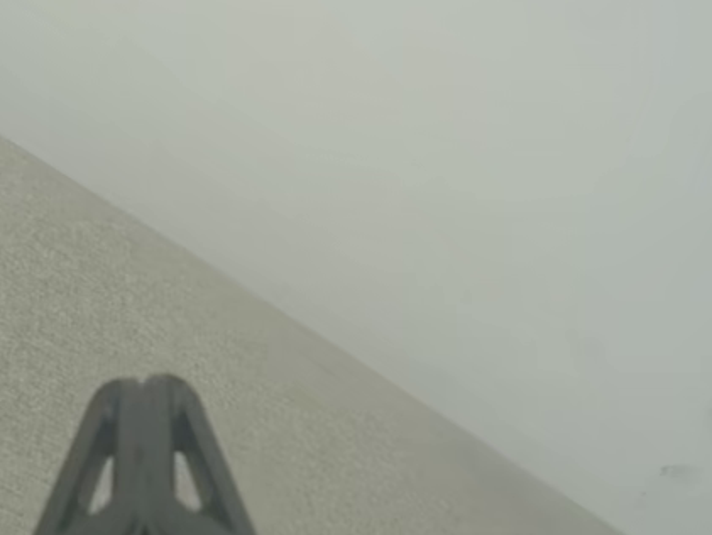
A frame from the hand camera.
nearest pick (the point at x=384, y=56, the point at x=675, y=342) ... The point at x=384, y=56.
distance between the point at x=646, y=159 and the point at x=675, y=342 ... 8 in.
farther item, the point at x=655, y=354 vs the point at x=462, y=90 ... The point at x=655, y=354.
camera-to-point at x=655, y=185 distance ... 29 in.
